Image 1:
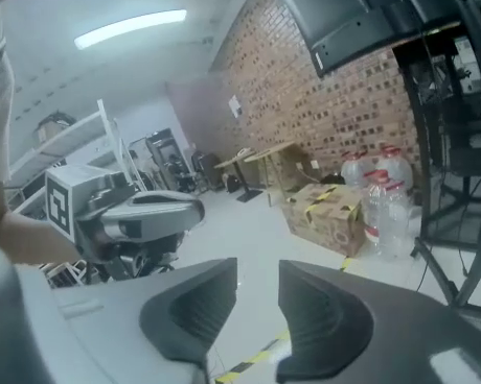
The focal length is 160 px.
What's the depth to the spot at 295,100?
roughly 4.4 feet
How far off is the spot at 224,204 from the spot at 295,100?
roughly 7.0 feet
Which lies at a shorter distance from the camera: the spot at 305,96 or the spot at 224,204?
the spot at 305,96
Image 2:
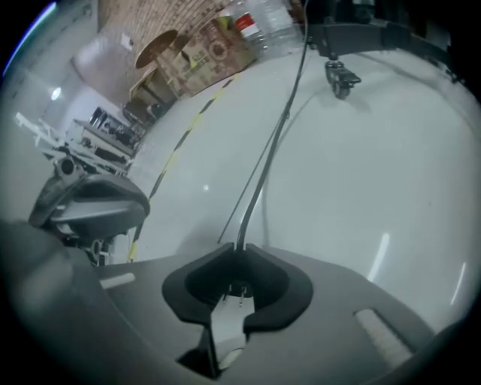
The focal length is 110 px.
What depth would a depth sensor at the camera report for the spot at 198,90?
roughly 2.1 feet
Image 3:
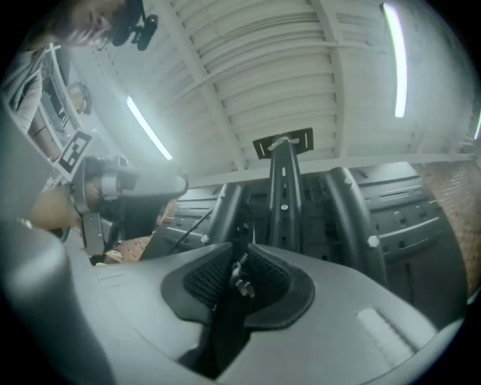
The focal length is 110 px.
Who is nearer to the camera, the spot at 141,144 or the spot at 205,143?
the spot at 205,143
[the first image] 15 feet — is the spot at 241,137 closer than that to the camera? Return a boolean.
true
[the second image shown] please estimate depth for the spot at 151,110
roughly 6.9 feet
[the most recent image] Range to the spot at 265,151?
roughly 1.7 feet
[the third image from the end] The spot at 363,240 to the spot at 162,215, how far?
roughly 3.6 feet
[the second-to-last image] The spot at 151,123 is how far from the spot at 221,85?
roughly 11.9 feet
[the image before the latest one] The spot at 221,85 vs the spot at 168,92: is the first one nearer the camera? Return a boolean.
true
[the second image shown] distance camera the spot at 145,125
roughly 8.7 feet
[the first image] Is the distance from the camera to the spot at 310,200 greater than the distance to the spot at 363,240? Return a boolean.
true
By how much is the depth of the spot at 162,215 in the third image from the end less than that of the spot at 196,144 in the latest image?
5.4 feet
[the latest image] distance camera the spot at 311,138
roughly 1.3 feet
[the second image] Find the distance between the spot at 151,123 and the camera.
roughly 8.6 feet
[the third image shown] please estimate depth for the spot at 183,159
roughly 6.9 feet
